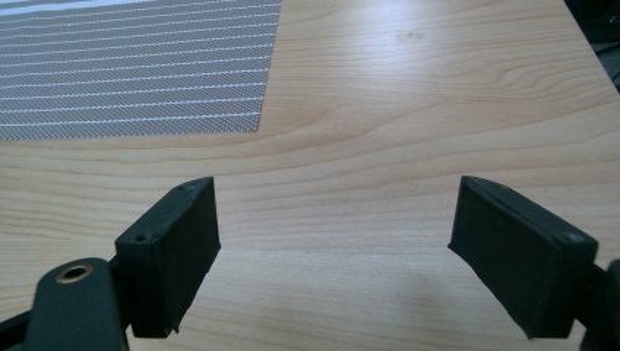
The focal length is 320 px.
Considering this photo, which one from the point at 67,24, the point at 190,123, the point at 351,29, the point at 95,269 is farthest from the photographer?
the point at 67,24

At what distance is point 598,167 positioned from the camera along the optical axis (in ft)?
0.462

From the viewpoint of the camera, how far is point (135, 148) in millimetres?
184

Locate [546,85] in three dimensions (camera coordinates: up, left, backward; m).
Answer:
(0.048, -0.127, -0.169)

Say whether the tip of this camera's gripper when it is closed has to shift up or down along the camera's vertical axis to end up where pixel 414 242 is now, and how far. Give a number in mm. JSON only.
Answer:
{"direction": "down", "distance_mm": 22}

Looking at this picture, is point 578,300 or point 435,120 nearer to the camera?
point 578,300

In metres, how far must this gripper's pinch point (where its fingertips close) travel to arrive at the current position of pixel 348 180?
0.043

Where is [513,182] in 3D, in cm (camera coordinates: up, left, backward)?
(-0.3, -9.2, -14.2)

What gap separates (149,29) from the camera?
0.249 m

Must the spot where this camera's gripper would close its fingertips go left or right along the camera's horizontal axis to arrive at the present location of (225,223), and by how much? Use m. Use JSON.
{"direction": "left", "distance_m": 0.048}

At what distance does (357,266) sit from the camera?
132mm

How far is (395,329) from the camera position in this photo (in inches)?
4.65

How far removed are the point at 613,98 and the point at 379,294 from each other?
0.155 metres

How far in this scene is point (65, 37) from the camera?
0.260 meters

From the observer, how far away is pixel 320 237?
0.462ft

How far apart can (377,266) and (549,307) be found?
71 mm

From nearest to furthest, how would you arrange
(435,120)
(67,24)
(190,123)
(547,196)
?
(547,196)
(435,120)
(190,123)
(67,24)

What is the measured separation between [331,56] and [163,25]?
0.144 metres

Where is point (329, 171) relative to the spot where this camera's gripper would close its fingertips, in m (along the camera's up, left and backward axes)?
(0.008, -0.001, -0.046)

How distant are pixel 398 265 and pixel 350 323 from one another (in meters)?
0.030

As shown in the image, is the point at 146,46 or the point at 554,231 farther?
the point at 146,46

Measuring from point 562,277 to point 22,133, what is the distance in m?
0.278

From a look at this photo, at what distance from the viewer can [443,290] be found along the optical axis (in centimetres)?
12.3

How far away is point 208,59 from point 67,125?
9.9 centimetres

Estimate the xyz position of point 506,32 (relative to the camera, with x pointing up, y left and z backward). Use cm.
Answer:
(8.8, -12.1, -19.4)

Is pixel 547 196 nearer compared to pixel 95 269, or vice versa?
pixel 95 269

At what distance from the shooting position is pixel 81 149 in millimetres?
189
